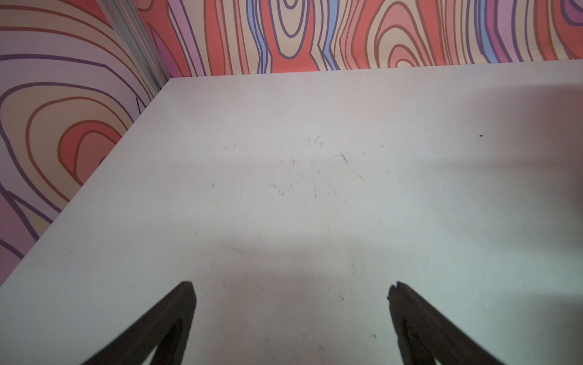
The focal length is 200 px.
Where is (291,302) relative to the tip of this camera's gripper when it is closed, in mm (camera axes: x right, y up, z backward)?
(-1, -37, -58)

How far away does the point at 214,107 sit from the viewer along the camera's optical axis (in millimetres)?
326

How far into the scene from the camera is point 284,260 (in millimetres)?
172

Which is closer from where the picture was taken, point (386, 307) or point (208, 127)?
point (386, 307)

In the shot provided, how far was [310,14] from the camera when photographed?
345mm

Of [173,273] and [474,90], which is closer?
[173,273]

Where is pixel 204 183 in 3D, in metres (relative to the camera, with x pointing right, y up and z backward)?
(-0.100, -0.005, -0.231)

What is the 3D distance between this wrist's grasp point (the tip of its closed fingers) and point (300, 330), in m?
0.069

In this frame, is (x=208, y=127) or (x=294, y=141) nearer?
(x=294, y=141)

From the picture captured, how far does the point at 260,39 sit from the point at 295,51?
0.214 ft

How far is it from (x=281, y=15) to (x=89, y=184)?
363mm

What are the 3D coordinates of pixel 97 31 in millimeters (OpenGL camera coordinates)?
(-295, 209, -307)

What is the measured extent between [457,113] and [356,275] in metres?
0.259

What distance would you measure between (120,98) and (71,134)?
0.315 feet

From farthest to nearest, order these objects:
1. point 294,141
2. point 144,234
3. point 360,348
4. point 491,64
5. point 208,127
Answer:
point 491,64, point 208,127, point 294,141, point 144,234, point 360,348

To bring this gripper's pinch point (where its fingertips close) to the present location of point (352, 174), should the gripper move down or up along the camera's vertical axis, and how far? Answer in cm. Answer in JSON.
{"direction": "up", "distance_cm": 5.5}

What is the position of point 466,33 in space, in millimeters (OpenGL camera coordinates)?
(304, 239, -355)

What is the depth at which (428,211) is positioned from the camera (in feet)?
0.628

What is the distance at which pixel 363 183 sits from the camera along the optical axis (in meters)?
0.216

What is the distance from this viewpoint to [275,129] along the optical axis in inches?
11.07

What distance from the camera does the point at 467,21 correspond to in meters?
0.344

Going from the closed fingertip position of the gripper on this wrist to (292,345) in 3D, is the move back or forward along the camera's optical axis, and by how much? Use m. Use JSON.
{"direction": "forward", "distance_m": 0.043}

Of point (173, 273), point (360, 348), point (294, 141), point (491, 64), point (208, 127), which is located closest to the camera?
point (360, 348)

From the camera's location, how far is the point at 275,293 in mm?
158

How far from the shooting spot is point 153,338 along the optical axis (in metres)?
0.070

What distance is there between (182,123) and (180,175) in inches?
4.02

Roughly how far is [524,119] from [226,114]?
15.86 inches
